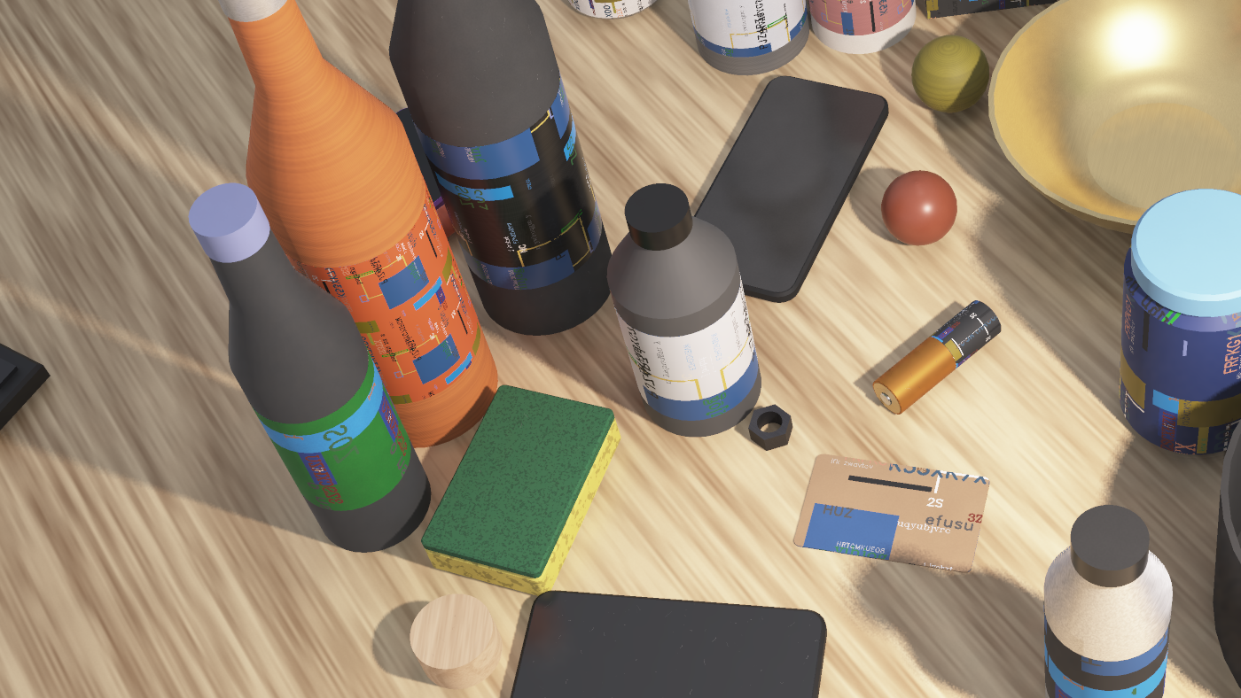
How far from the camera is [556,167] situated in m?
0.96

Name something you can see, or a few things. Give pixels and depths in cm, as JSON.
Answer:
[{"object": "card", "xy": [893, 513], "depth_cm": 93.9}, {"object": "phone", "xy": [791, 179], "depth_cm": 107.0}]

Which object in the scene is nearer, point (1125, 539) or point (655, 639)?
point (1125, 539)

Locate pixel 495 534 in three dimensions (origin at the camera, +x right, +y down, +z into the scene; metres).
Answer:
(-0.061, 0.090, 0.944)

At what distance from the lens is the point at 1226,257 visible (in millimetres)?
844

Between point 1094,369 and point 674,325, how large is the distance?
0.22 meters

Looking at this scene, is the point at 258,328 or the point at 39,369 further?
the point at 39,369

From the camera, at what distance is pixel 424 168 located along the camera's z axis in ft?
3.69

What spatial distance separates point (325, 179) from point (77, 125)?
0.42 metres

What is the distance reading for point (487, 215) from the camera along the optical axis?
3.180 feet

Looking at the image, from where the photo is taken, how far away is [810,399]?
989 millimetres

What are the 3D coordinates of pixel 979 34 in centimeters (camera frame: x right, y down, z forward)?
(20.7, -18.2, 112.2)

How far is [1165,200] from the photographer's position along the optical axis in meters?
0.87

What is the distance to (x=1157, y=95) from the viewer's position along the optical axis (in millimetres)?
1064

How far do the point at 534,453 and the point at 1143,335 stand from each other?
30.0 cm

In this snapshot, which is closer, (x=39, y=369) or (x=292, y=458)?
(x=292, y=458)

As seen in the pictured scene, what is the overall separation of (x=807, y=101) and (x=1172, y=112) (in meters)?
0.20

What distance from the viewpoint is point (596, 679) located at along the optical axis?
35.64 inches
